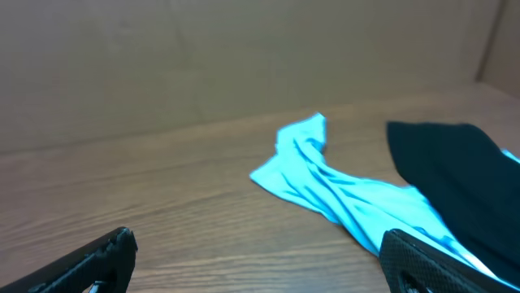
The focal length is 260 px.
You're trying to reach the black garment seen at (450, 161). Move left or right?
right
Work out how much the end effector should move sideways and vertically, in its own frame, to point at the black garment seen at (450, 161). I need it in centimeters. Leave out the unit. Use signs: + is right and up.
(29.0, -11.5)
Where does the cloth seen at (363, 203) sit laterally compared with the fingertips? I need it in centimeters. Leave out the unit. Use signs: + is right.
13.7
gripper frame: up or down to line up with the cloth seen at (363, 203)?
down
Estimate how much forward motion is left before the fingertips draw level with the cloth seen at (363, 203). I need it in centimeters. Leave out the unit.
20.9
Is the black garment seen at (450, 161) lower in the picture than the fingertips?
no
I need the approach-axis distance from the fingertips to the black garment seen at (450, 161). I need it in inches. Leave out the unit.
11.0
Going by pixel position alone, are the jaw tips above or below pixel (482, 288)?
above
